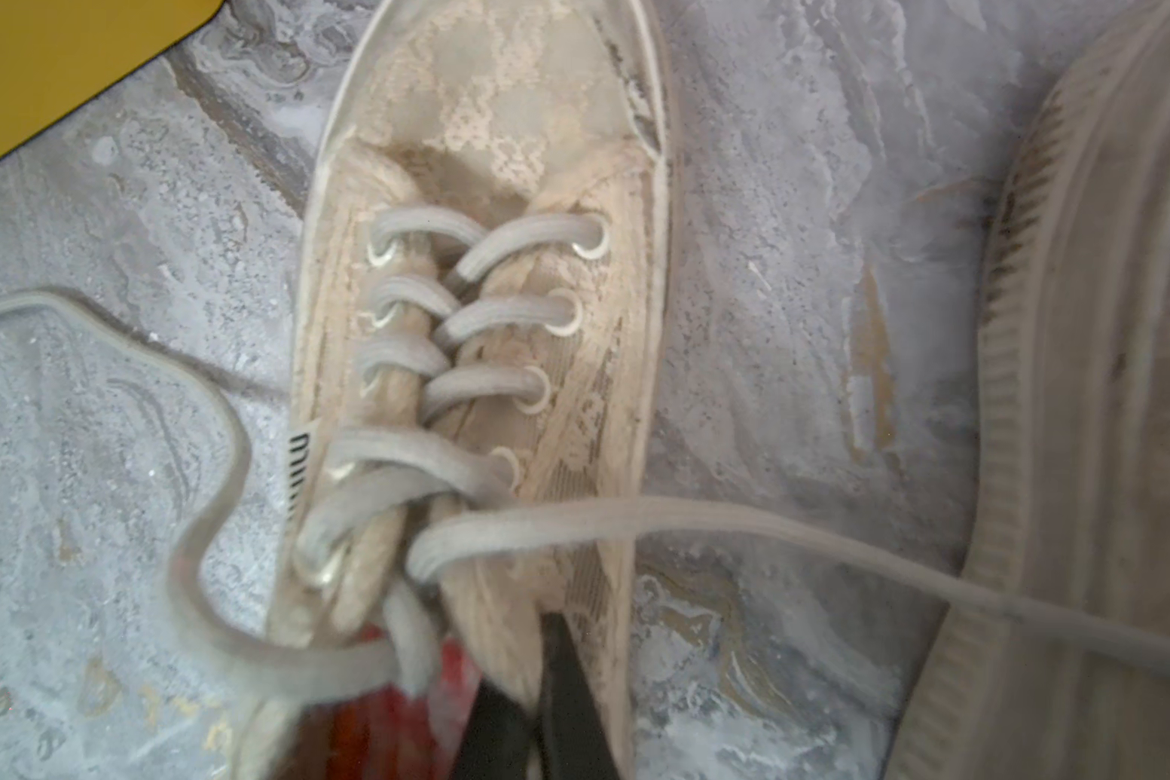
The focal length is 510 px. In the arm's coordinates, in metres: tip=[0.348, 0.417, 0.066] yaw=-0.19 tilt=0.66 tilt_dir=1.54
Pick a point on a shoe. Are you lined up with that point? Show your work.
Shoe: pixel (1133, 322)
Spot straight below the gripper: (558, 586)
Offset right in the picture ≈ 0.115 m
Offset up in the picture ≈ 0.058 m
Picture right, in the arm's axes = (cos(yaw), sin(yaw)) = (cos(-0.19), sin(-0.19)) = (0.982, -0.189)
Picture up, in the arm's axes = (-sin(yaw), cos(yaw)) = (0.189, 0.982)
Move = offset right × picture right + offset up × picture up = 0.115 × (0.982, -0.189) + 0.058 × (0.189, 0.982) = (0.124, 0.035) m
Goal = tip + move = (0.348, 0.417) + (0.124, 0.035) = (0.472, 0.452) m
Length of the move = √(0.124² + 0.035²) = 0.129 m
Lined up (within 0.02 m)? 0.129 ≥ 0.02, so no
